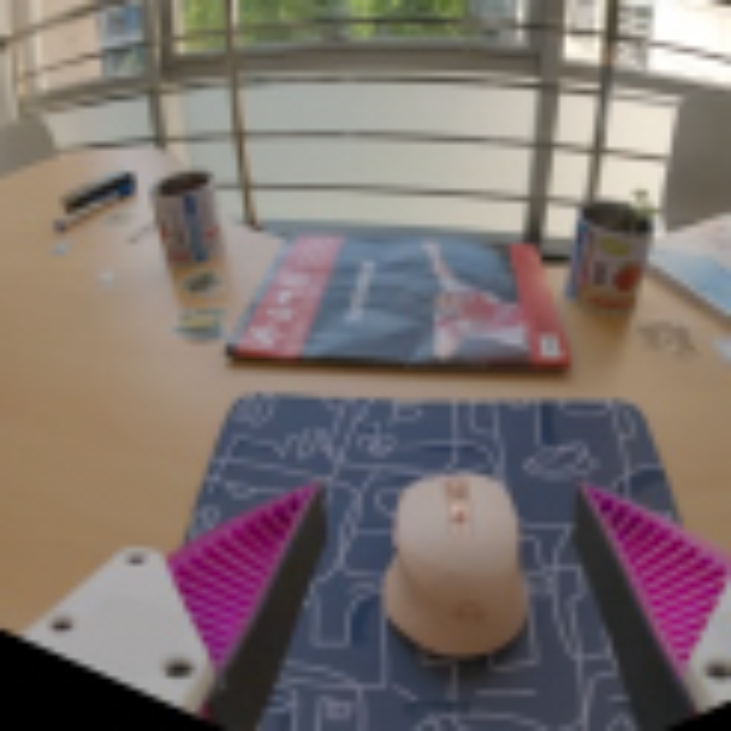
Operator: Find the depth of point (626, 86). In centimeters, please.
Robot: approximately 142.7 centimeters
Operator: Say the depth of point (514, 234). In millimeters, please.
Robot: approximately 1895 millimeters
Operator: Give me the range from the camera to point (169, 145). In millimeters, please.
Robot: approximately 2002 millimeters
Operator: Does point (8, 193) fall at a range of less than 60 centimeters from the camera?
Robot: no
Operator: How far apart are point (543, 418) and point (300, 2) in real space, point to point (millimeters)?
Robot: approximately 1770 millimeters
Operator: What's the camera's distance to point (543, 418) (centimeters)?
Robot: approximately 35.5 centimeters
